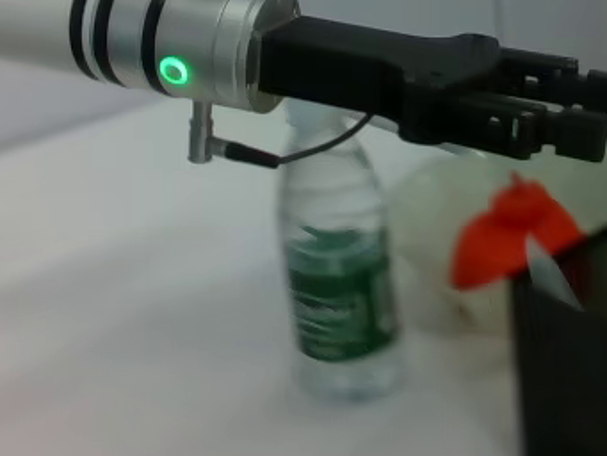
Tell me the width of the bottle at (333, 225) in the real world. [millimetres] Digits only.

53

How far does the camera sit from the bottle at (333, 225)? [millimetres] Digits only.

561

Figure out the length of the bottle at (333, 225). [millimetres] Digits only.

141

